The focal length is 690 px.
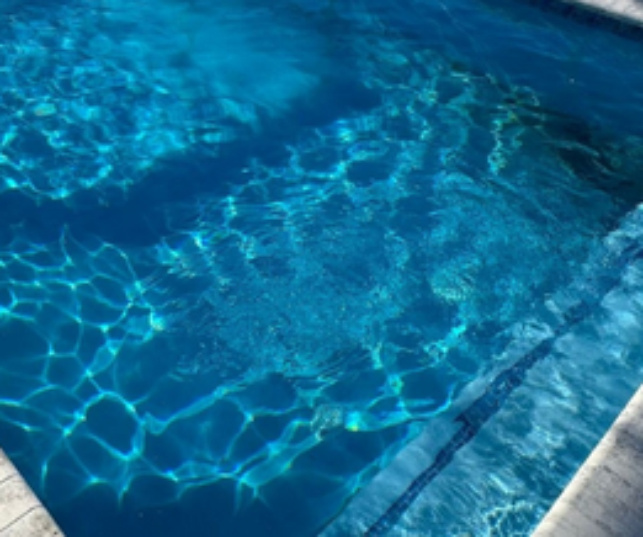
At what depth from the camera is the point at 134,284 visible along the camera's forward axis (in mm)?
4103

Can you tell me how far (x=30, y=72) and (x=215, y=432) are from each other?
3.97 m

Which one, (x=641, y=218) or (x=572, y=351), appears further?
(x=641, y=218)

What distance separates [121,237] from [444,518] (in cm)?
256

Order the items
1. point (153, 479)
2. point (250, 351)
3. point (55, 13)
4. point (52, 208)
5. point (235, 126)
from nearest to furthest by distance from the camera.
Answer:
point (153, 479), point (250, 351), point (52, 208), point (235, 126), point (55, 13)

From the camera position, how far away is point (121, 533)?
9.90 feet

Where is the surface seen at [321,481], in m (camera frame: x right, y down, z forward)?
(-0.02, 1.01, 3.35)

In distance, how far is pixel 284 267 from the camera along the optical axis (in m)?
4.33

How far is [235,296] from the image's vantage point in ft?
13.4

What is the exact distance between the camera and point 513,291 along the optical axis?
14.5 ft

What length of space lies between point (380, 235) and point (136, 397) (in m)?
1.97

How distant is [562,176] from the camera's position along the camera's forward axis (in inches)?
214

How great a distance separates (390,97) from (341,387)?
10.5ft

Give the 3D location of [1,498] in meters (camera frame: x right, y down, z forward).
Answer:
(-1.17, 0.84, 2.43)

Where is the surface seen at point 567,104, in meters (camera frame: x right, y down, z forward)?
(2.09, -1.43, 6.25)

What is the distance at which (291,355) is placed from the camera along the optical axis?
12.6ft

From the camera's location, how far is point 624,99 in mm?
6378

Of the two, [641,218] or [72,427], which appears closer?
[72,427]

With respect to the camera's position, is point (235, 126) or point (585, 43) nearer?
point (235, 126)

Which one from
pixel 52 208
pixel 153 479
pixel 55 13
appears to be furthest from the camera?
pixel 55 13

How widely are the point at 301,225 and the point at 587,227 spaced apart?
6.45 ft

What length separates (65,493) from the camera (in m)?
3.09

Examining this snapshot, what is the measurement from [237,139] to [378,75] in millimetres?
1697
